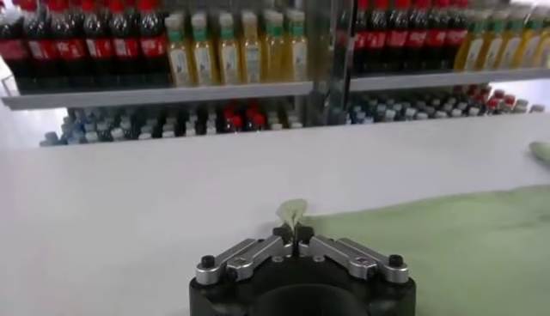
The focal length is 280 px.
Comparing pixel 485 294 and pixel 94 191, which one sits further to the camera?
pixel 94 191

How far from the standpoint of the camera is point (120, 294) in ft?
0.59

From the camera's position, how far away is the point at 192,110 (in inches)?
42.39

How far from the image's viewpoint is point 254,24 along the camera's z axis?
817mm

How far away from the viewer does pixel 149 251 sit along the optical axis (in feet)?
0.69

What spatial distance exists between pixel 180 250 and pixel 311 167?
0.526 feet

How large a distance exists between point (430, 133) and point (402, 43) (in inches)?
25.74

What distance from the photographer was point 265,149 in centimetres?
34.6

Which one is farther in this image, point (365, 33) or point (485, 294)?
point (365, 33)

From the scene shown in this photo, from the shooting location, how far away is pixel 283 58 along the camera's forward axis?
0.88 m

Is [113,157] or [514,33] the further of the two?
[514,33]

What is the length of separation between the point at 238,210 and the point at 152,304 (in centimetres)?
9.9

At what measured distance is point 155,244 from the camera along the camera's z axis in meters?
0.22

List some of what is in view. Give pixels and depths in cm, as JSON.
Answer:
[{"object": "shirt", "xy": [464, 249], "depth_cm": 21.3}]

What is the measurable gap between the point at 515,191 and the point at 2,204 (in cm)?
47.7

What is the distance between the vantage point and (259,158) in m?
0.33

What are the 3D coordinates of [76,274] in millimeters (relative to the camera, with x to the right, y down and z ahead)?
(-136, 77, 193)

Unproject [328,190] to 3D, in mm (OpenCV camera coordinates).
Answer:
(53, 27, 278)
